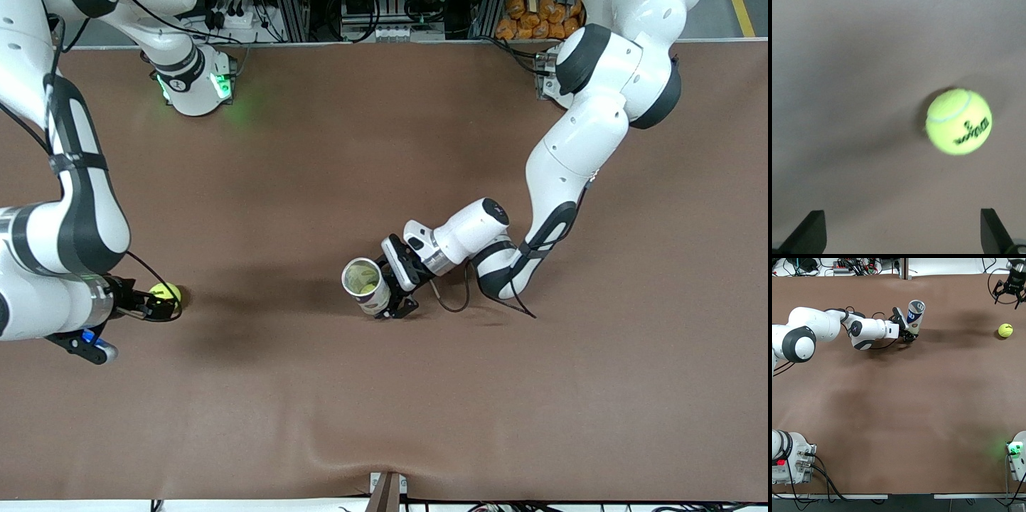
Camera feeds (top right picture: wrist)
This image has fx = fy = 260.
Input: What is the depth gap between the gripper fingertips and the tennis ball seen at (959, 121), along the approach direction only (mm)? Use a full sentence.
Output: Measured along the approach axis, the fingertips are short of the tennis ball seen at (959, 121) by 92mm.
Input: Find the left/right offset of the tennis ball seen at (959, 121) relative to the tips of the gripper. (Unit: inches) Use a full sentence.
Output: The TCP must translate sideways to align with the tennis ball seen at (959, 121), by 1.9in right.
